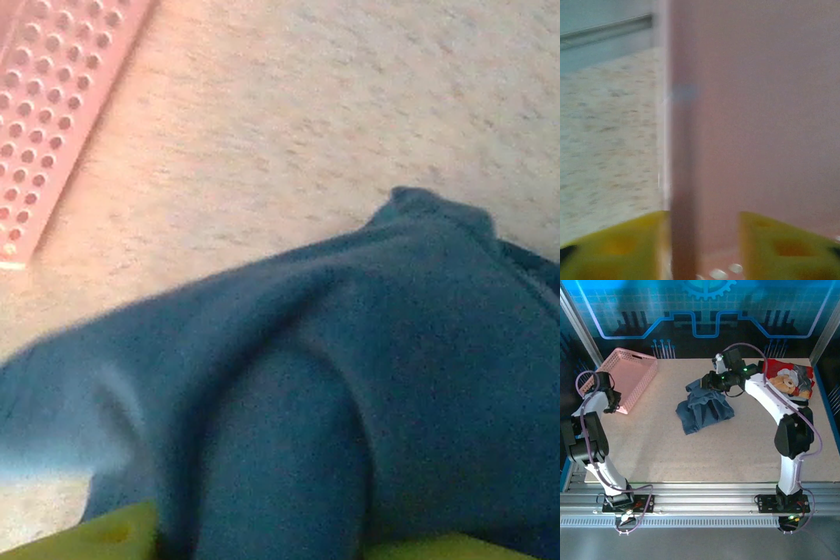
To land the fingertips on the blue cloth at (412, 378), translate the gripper 2 cm to the right, 3 cm up and 0 cm back.
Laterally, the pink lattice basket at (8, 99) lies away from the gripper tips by 15 cm to the left.
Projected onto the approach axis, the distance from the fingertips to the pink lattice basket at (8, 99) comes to 34 cm.
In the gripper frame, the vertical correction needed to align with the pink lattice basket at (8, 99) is 2 cm up.
